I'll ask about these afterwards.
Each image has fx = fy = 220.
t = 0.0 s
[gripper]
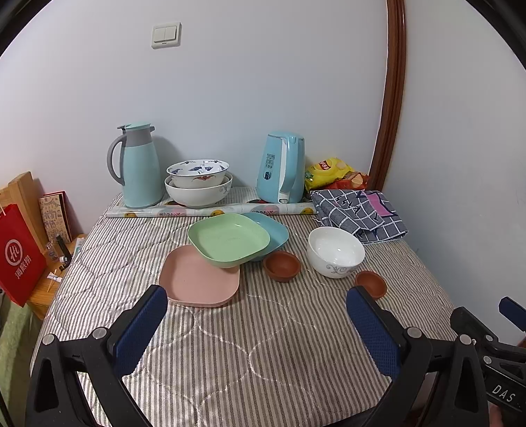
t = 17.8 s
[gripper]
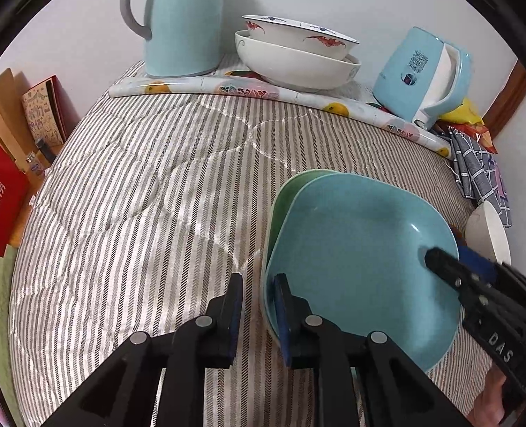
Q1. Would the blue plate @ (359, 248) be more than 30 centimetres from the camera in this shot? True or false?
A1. false

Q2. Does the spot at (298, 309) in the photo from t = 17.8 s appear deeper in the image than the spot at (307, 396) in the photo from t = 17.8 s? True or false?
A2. false

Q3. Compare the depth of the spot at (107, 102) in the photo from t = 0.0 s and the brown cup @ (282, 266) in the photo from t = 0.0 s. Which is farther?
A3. spot at (107, 102) in the photo from t = 0.0 s

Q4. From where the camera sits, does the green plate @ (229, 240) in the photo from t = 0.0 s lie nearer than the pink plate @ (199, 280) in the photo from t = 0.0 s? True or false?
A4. false

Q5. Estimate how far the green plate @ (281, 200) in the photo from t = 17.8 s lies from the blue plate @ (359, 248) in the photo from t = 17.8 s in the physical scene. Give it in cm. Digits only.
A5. 6.7

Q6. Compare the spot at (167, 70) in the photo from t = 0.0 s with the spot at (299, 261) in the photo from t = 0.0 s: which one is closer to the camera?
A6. spot at (299, 261) in the photo from t = 0.0 s

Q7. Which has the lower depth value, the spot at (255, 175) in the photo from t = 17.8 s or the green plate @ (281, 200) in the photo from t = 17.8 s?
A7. green plate @ (281, 200) in the photo from t = 17.8 s

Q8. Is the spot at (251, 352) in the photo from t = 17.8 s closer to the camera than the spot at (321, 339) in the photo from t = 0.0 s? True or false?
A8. true

